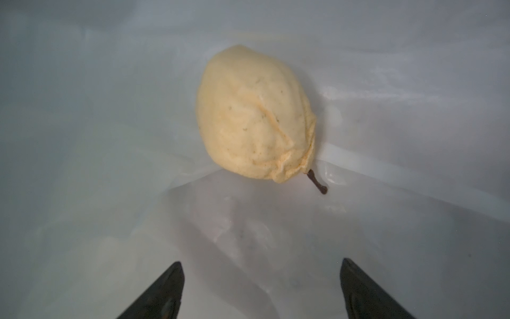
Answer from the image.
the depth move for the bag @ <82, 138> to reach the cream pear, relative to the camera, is closer
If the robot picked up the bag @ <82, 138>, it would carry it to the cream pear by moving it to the right in the frame.
